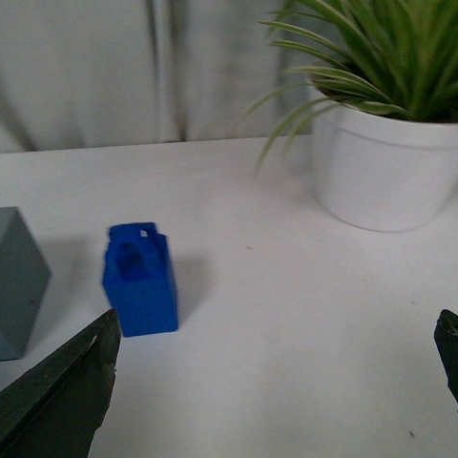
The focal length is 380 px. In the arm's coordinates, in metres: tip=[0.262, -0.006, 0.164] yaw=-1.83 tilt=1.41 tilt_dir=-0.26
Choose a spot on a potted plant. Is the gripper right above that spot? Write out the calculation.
Potted plant: at (413, 80)
Where the gripper would land: below the image
Gap right in the image ≈ 0.146 m
Gap up in the image ≈ 0.282 m
Image right, in the arm's axes = (cos(yaw), sin(yaw)) = (cos(-1.83), sin(-1.83)) = (-0.256, -0.967)
Image up, in the arm's axes = (-sin(yaw), cos(yaw)) = (0.967, -0.256)
Move = gap right × image right + gap up × image up = 0.146 × (-0.256, -0.967) + 0.282 × (0.967, -0.256) = (0.235, -0.213) m
New position = tip + move = (0.262, -0.006) + (0.235, -0.213) = (0.497, -0.219) m
Length of the move = √(0.235² + (-0.213)²) = 0.317 m
Lined up (within 0.02 m)? 0.317 ≥ 0.02, so no
